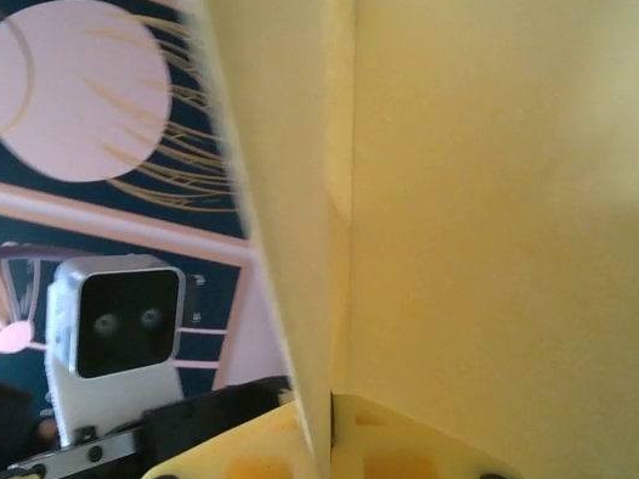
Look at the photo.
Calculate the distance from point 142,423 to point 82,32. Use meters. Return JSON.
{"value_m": 0.655}
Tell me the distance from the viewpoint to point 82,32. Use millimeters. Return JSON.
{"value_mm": 673}
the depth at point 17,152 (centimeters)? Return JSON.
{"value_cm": 66.2}
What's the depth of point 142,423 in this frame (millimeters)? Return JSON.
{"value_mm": 197}
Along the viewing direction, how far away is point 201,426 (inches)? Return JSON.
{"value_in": 8.1}
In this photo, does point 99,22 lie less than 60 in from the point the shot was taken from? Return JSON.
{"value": true}
